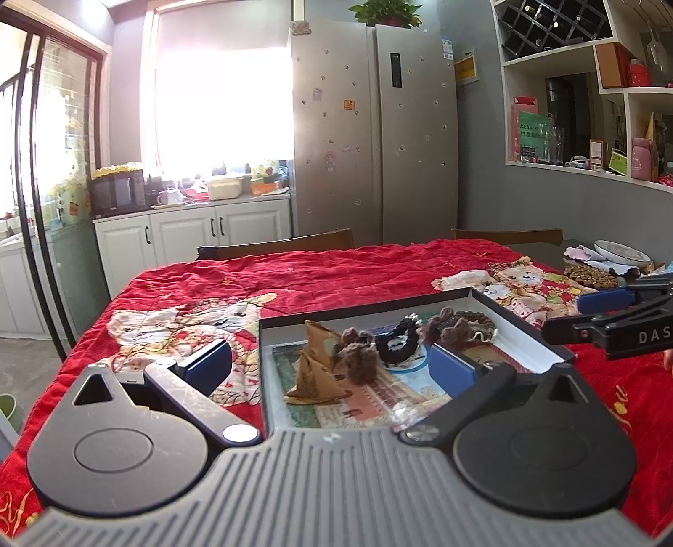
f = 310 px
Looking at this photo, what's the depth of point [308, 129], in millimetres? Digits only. 1418
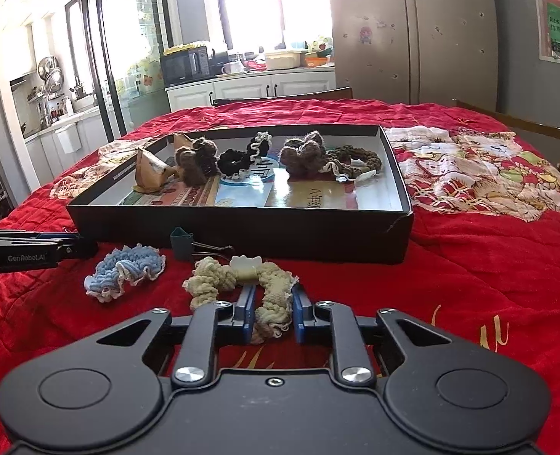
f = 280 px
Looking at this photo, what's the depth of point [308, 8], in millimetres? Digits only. 1742
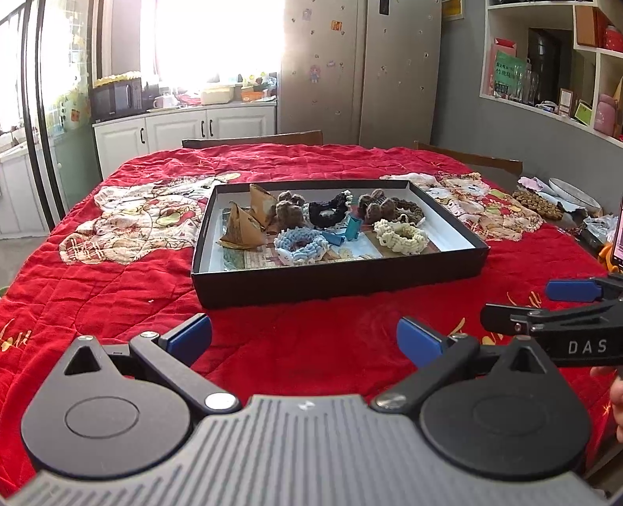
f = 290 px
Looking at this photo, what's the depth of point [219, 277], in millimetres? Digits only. 243
